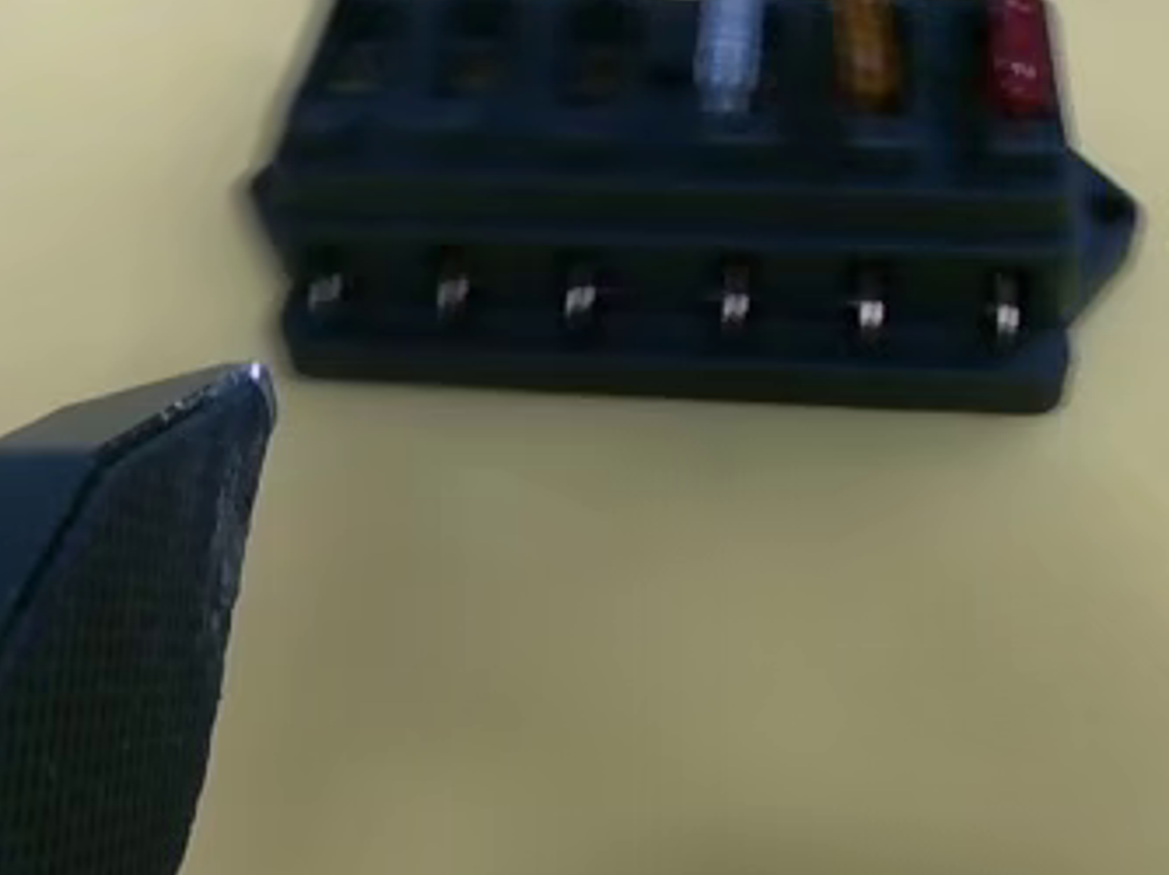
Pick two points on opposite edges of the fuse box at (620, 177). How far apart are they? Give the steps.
Physical size ≈ 10.3 cm
Edges: (268, 162), (1132, 201)
Size in pixels = √((1132 − 268)² + (201 − 162)²) = 865 px
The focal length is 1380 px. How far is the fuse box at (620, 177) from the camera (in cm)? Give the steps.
Depth = focal length × physical size ÷ size in pixels = 1380 × 10.3 ÷ 865 = 16.4 cm
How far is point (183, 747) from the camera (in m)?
0.083
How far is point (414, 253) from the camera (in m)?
0.164
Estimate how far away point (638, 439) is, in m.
0.167
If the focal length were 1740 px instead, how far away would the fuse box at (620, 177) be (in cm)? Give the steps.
Depth = focal length × physical size ÷ size in pixels = 1740 × 10.3 ÷ 865 = 20.7 cm
